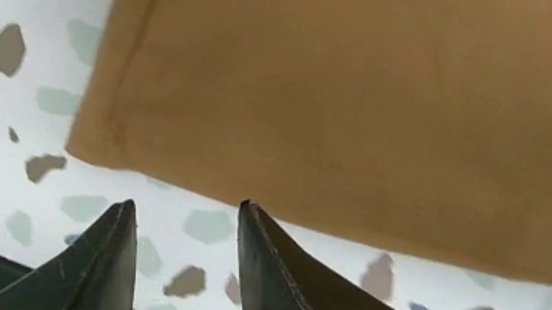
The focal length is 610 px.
Sideways adjustment for the tan cloth located at <389, 28>, in centimetres?
Right: 6.5 cm
The tan cloth located at <389, 28> — how far ahead of the fingertips along the approach axis, in centimetres?
About 7.1 cm
